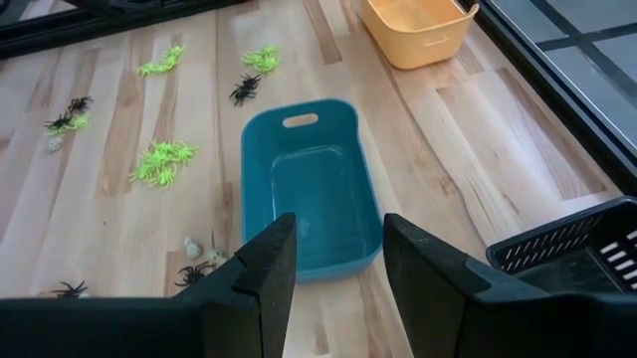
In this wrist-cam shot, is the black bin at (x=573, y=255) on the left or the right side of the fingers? I'm going with right.
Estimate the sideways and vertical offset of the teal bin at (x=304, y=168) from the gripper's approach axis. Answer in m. To center the teal bin at (x=304, y=168) on the tool axis, the gripper moves 0.023 metres to the left and 0.050 metres down.
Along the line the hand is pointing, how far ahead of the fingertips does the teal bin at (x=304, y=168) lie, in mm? 210 millimetres.
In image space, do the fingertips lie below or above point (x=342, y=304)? The fingertips appear above point (x=342, y=304) in the shot.
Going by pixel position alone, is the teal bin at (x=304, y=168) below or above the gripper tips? In the image, the teal bin at (x=304, y=168) is above the gripper tips.
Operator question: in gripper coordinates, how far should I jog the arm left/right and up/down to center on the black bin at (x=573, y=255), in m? It's 0.186 metres to the right and 0.087 metres down.
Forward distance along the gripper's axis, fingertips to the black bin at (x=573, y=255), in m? I'd say 0.113 metres.
